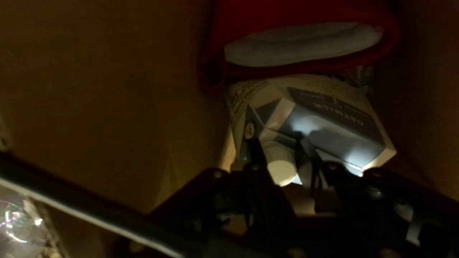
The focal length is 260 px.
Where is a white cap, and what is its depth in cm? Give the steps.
Position in the image: (279, 154)
Edge pixels: (276, 141), (286, 184)
Size in the image = sqrt((286 - 276)^2 + (184 - 141)^2) = 44 px
True size: about 2.9 cm
Distance from the camera = focal length * true size / size in the image = 260 * 2.9 / 44 = 17.1 cm
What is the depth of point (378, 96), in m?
0.31
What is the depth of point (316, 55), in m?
0.23
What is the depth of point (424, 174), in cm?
21.9
